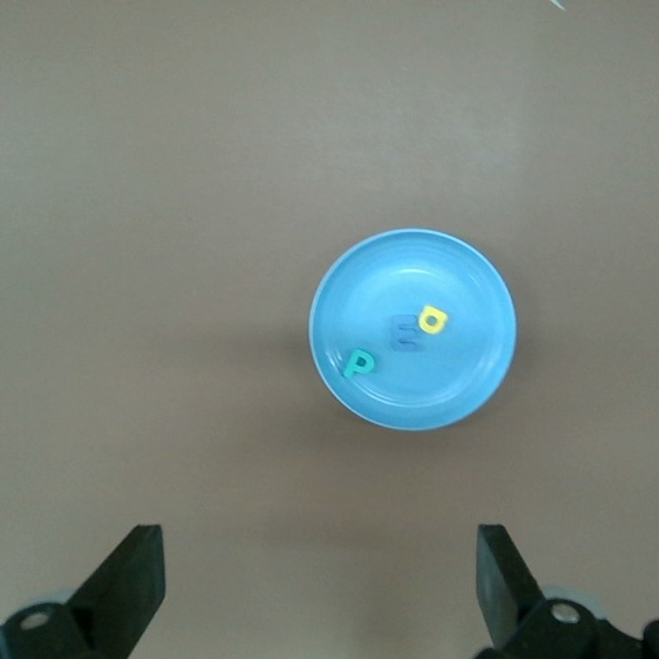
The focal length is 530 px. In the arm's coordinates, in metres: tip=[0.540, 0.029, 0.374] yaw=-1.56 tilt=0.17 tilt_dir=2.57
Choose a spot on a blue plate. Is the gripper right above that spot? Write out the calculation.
Blue plate: at (413, 319)
Where the gripper would land: (379, 313)
Gap right in the picture: about 0.034 m
Gap up in the picture: about -0.005 m
Picture right, in the arm's axes = (cos(yaw), sin(yaw)) = (cos(-1.56), sin(-1.56)) = (0.011, -1.000)
Picture up, in the arm's axes = (-sin(yaw), cos(yaw)) = (1.000, 0.011)
Move = gap right * picture right + gap up * picture up = 0.034 * (0.011, -1.000) + (-0.005) * (1.000, 0.011) = (-0.005, -0.034) m
Goal = tip + move = (0.540, 0.029) + (-0.005, -0.034) = (0.535, -0.005) m
Distance to move = sqrt((-0.005)^2 + (-0.034)^2) = 0.034 m
Lined up (within 0.02 m)? 0.034 >= 0.02, so no
